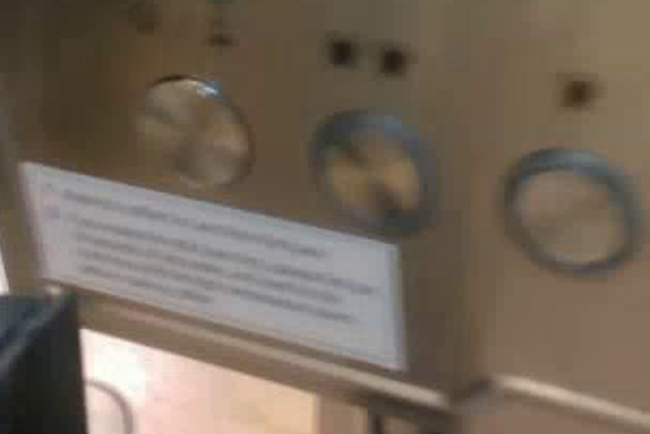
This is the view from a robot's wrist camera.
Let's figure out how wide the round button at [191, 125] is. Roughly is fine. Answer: The estimated width of the round button at [191, 125] is 0.02 meters.
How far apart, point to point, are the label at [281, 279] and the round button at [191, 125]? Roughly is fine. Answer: From the label at [281, 279] to the round button at [191, 125] it is 0.03 meters.
